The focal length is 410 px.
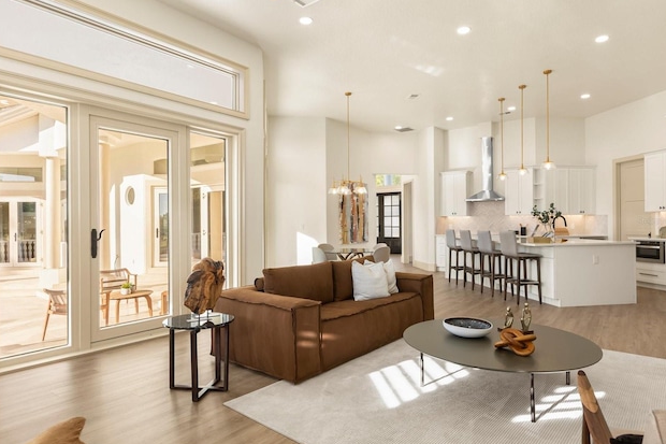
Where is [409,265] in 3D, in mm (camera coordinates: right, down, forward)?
(2203, 1232, 11638)

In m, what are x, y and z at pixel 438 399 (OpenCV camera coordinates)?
(0.73, 1.23, 2.81)

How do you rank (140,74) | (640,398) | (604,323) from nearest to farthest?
(640,398)
(140,74)
(604,323)

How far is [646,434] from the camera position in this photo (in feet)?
3.28

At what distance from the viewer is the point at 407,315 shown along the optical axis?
13.9ft

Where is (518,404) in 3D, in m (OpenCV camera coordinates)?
(1.24, 1.22, 2.71)

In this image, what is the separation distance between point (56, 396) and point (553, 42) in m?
6.43

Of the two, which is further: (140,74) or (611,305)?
(611,305)

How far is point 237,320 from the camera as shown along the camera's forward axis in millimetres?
3397

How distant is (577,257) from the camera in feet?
19.4

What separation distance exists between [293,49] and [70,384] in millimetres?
4537

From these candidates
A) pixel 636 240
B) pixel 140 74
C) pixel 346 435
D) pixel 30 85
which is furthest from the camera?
pixel 636 240

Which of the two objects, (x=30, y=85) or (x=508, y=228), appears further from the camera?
(x=508, y=228)

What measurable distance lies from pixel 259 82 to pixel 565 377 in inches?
184

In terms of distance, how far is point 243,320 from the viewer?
3.36m

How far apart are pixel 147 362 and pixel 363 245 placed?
645 cm

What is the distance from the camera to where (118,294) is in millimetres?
4184

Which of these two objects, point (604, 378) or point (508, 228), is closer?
point (604, 378)

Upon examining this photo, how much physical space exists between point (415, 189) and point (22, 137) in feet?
28.9

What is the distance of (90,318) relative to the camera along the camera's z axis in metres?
3.89

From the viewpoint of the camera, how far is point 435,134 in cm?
1004

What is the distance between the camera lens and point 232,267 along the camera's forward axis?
517cm

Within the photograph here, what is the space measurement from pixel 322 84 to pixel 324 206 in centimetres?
282
